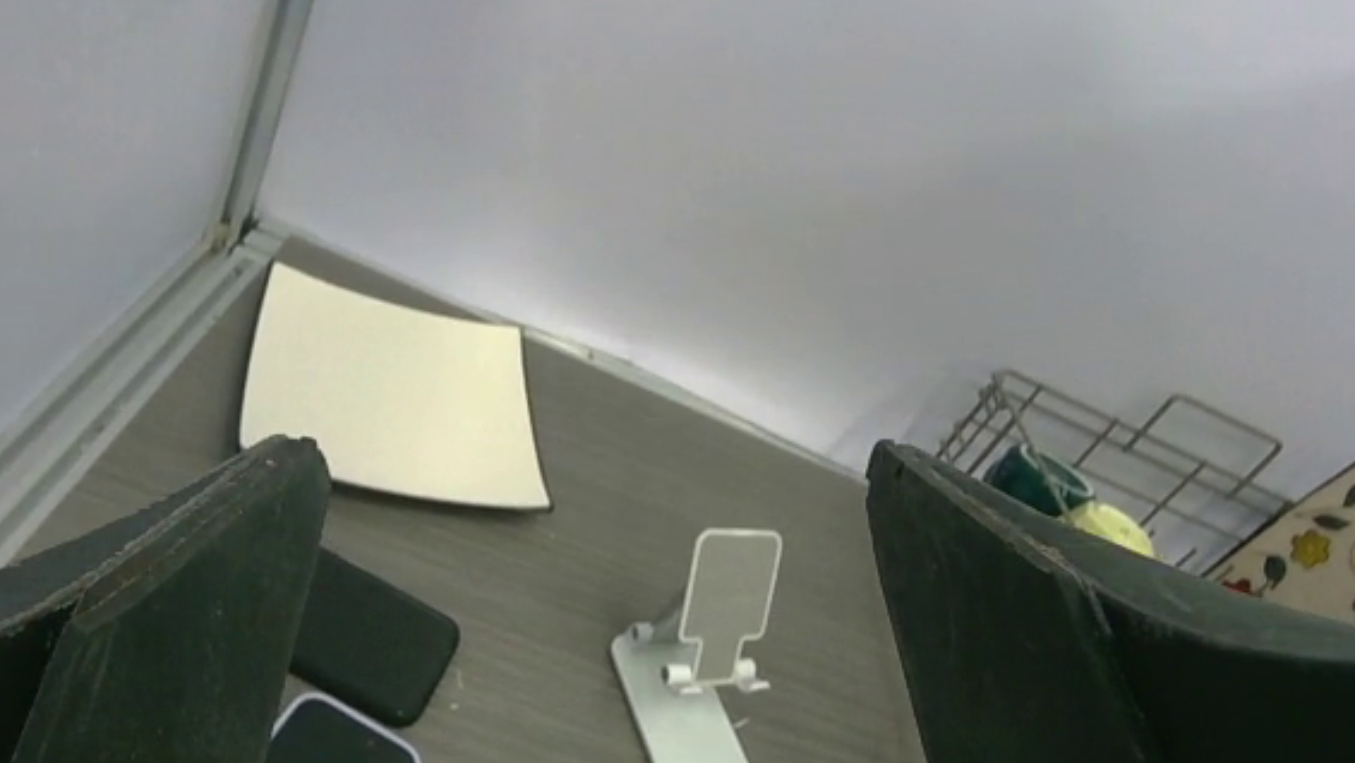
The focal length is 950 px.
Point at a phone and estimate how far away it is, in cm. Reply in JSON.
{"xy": [377, 649], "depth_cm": 52.0}
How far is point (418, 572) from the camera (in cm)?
58.7
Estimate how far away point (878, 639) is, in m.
0.72
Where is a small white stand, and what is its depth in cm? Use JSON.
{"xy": [679, 656], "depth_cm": 55.8}
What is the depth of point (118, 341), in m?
0.66
